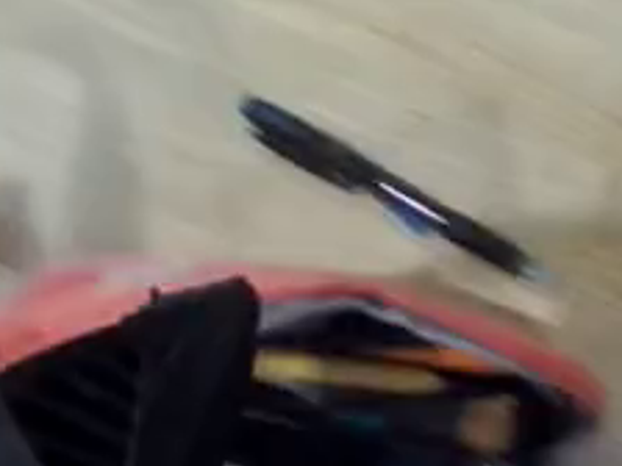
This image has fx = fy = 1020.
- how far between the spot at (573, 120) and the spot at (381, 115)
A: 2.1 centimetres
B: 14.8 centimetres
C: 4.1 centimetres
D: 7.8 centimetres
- D
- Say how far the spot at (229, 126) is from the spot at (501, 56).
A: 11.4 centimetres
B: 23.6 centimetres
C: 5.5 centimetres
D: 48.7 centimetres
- A
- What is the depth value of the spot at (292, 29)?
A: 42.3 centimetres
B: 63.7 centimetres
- A
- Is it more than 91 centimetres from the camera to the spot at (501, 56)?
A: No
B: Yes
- A
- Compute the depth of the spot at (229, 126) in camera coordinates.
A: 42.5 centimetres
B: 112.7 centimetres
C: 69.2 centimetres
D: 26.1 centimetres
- A
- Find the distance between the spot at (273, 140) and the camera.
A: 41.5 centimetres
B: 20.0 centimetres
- A
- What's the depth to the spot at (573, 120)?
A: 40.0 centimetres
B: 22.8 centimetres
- A
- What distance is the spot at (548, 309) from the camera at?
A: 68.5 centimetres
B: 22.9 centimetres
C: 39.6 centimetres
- C
